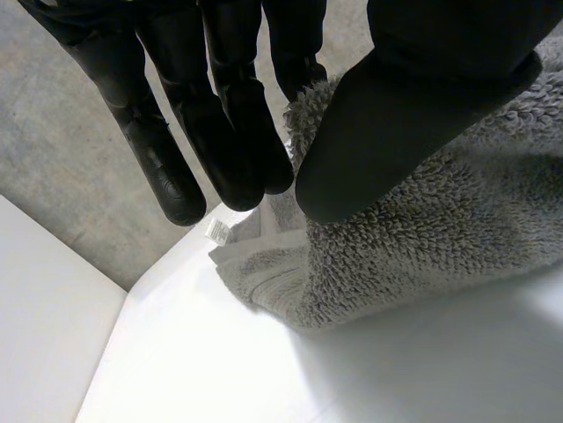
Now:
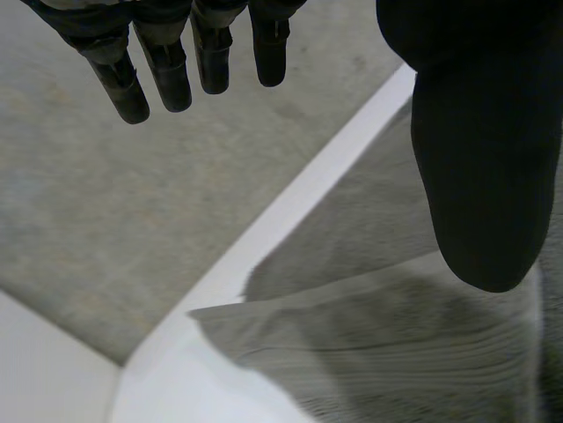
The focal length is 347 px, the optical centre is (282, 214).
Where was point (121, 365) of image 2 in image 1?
[127, 290]
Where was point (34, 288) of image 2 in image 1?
[44, 204]
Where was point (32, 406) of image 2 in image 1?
[37, 310]
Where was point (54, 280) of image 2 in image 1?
[64, 199]
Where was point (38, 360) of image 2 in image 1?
[45, 271]
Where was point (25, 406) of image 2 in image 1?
[31, 309]
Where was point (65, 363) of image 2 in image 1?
[71, 278]
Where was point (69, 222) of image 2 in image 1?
[80, 140]
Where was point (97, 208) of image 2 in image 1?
[108, 128]
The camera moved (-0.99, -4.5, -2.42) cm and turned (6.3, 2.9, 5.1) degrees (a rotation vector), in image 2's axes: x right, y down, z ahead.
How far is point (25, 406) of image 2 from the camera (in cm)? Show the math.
In image 1: (31, 309)
Lens distortion: small
Corrected for the turn = (31, 309) rotated by (-6.3, -2.9, -5.1) degrees = (4, 381)
Disparity in y = 381 - 406 = -25 px
Pixels from centre = 381 - 214 = 167 px
Depth = (focal length × move down - pixels from centre × move ahead) / disparity = (347 × (-4.5) - 167 × (-2.42)) / (-25) = (-1561.5 - (-404.14)) / (-25) = -1157.36 / (-25) = 46.3 cm
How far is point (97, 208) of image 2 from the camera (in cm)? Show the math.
In image 1: (108, 128)
Lens distortion: small
Corrected for the turn = (108, 128) rotated by (-6.3, -2.9, -5.1) degrees = (84, 182)
Disparity in y = 182 - 208 = -26 px
Pixels from centre = 182 - 214 = -32 px
Depth = (focal length × move down - pixels from centre × move ahead) / disparity = (347 × (-4.5) - (-32) × (-2.42)) / (-26) = (-1561.5 - 77.44) / (-26) = -1638.94 / (-26) = 63.0 cm
